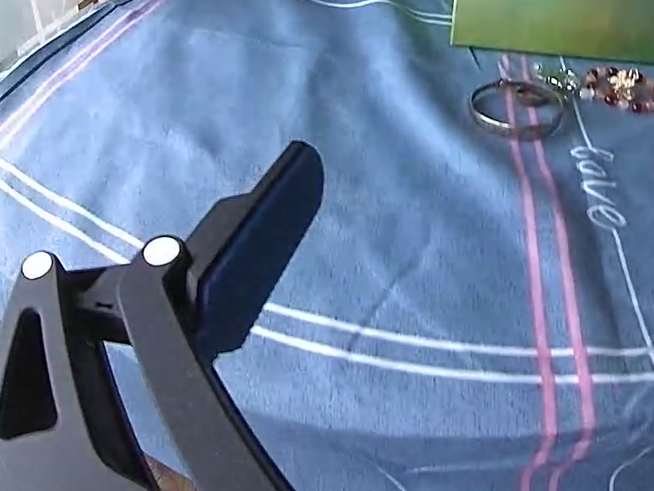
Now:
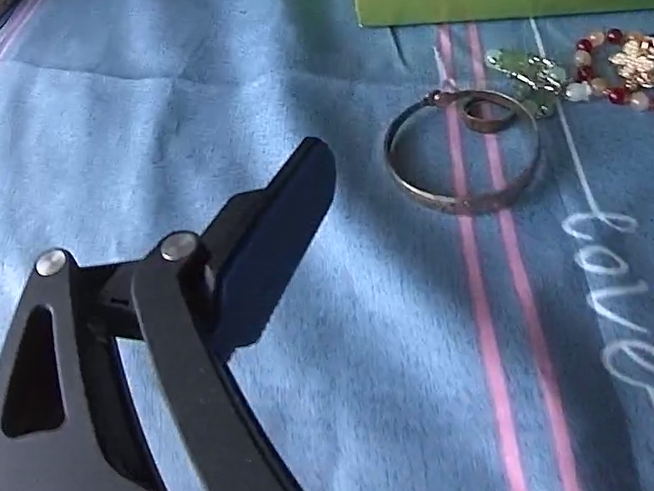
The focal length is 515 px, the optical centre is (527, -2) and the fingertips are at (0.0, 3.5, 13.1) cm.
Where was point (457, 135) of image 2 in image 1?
[511, 104]
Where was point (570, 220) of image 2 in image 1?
[575, 149]
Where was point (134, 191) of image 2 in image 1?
[293, 107]
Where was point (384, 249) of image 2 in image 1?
[467, 146]
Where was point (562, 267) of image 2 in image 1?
[569, 168]
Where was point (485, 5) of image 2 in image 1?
[533, 43]
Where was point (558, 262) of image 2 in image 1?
[567, 166]
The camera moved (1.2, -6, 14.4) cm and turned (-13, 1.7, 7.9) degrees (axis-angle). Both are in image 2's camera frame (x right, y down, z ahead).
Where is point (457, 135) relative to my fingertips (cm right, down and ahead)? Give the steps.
In image 1: (511, 104)
Lens distortion: small
With the camera's turn undone = (511, 104) rotated by (13, -1.7, -7.9) degrees = (503, -12)
Disparity in y = -12 - 135 = -147 px
Pixels from centre = -12 - (-2) = -10 px
Depth = (focal length * move down - pixels from centre * move ahead) / disparity = (515 * (-6) - (-10) * 14.4) / (-147) = (-3090 - (-144)) / (-147) = -2946 / (-147) = 20.0 cm
Right of the camera ≈ -2.8 cm
Down from the camera ≈ 5.5 cm
Offset = (right, down, depth) - fingertips = (-2.8, 5.5, 20.0) - (0.0, 3.5, 13.1) = (-2.8, 2.0, 6.9) cm
Is that point where the fingertips would close? no
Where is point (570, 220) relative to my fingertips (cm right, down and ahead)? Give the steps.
In image 1: (575, 149)
Lens distortion: large, but it mostly cancels out here
With the camera's turn undone = (575, 149) rotated by (13, -1.7, -7.9) degrees = (570, 22)
Disparity in y = 22 - 220 = -198 px
Pixels from centre = 22 - (-2) = 24 px
Depth = (focal length * move down - pixels from centre * move ahead) / disparity = (515 * (-6) - 24 * 14.4) / (-198) = (-3090 - 345.6) / (-198) = -3435.6 / (-198) = 17.4 cm
Right of the camera ≈ 1.6 cm
Down from the camera ≈ 8.1 cm
Offset = (right, down, depth) - fingertips = (1.6, 8.1, 17.4) - (0.0, 3.5, 13.1) = (1.6, 4.6, 4.3) cm
Is that point where the fingertips would close? no
